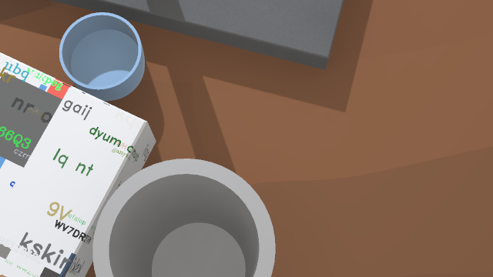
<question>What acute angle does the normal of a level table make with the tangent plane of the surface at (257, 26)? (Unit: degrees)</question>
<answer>90°.</answer>
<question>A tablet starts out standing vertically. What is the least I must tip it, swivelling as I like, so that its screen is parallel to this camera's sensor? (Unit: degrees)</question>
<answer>75°.</answer>
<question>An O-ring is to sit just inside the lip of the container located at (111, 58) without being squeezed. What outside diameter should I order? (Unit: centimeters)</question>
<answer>2.9 cm.</answer>
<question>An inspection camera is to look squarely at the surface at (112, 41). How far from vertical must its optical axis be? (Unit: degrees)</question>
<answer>0°.</answer>
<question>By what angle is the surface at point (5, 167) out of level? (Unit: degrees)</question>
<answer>0°.</answer>
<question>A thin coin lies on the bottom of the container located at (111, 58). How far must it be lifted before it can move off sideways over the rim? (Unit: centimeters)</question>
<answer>1.3 cm.</answer>
